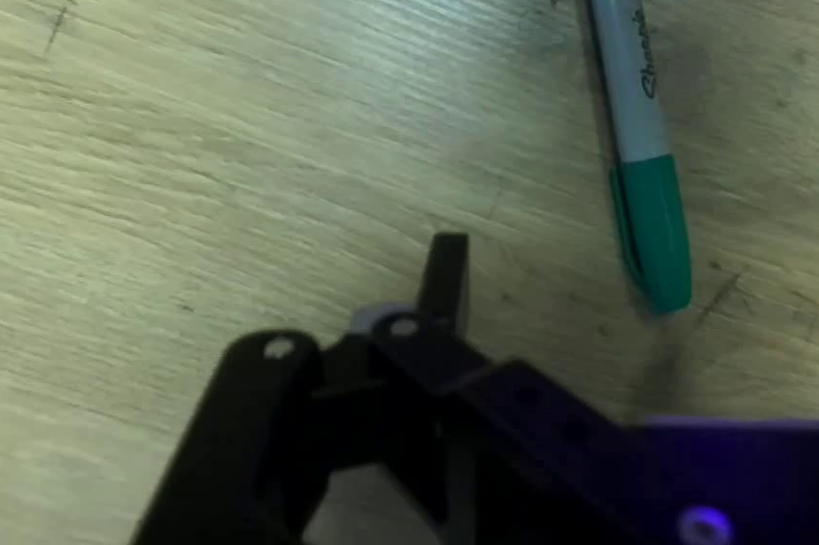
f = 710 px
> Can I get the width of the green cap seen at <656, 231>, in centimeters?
2.2 centimeters
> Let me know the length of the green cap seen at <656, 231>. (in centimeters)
5.3 centimeters
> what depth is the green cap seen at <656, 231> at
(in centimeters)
23.5 centimeters
